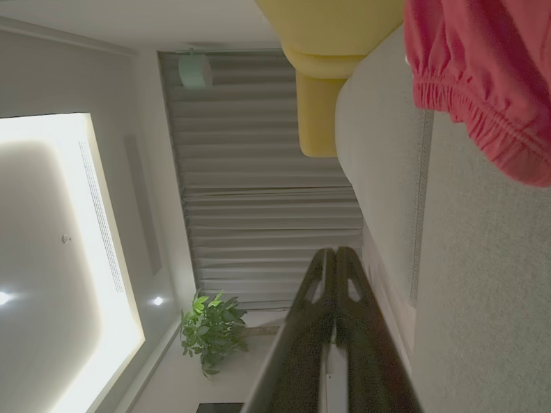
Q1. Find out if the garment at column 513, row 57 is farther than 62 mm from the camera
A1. yes

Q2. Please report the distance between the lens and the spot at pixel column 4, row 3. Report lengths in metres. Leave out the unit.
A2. 1.885

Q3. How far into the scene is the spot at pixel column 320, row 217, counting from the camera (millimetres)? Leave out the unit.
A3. 3884

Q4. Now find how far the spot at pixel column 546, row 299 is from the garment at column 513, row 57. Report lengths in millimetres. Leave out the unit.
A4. 124

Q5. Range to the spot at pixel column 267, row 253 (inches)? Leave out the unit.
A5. 161.3

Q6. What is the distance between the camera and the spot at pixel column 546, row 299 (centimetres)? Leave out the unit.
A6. 15.6

